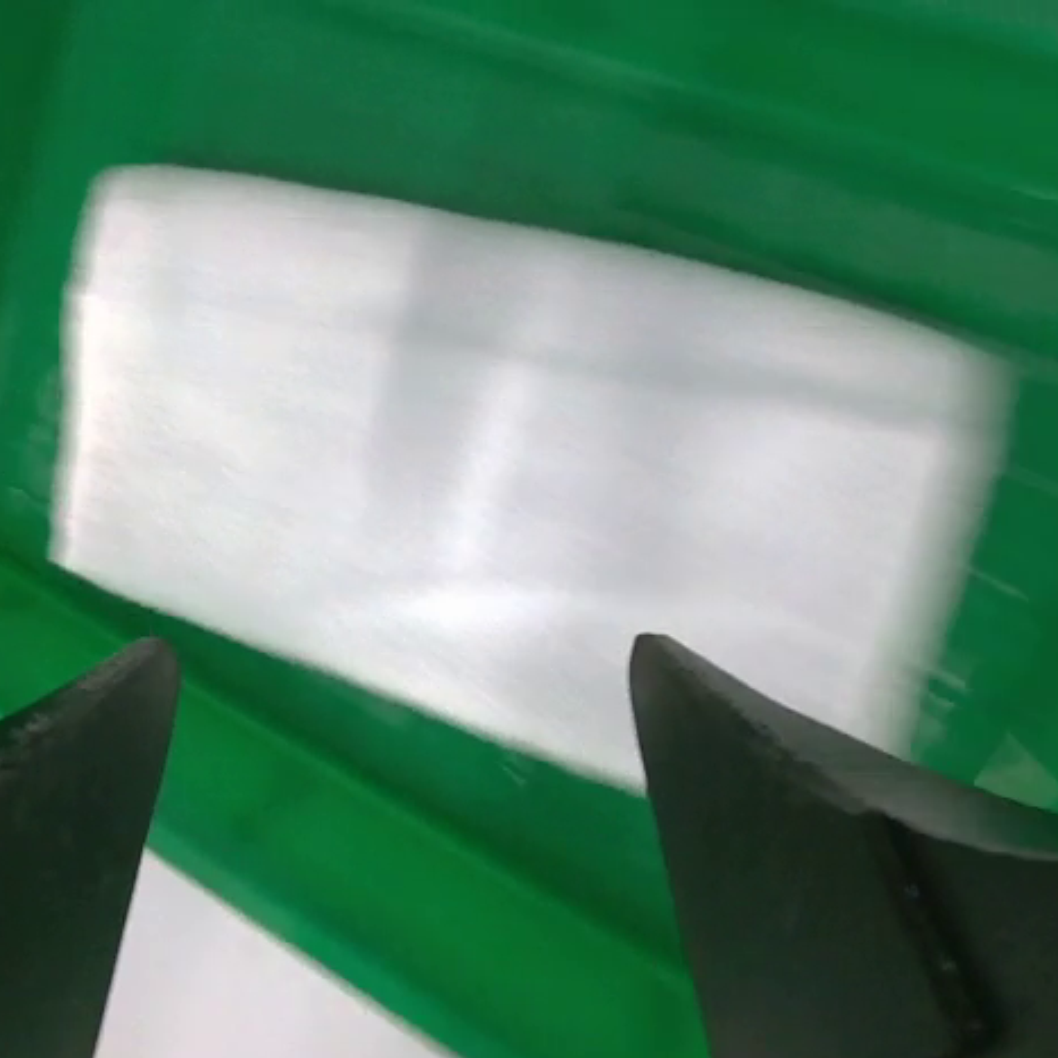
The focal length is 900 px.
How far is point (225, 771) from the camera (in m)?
0.263
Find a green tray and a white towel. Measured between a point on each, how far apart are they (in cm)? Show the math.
Green tray: pixel (909, 157), depth ≈ 18.5 cm
White towel: pixel (431, 454), depth ≈ 22.4 cm
Offset in the image plane ≈ 11.4 cm
Depth offset = 22.4 - 18.5 = 3.9 cm
Distance = √(offset in the image plane² + depth offset²) = √(11.4² + 3.9²) = 12.0 cm
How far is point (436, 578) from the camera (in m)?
0.229
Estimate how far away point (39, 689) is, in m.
0.269
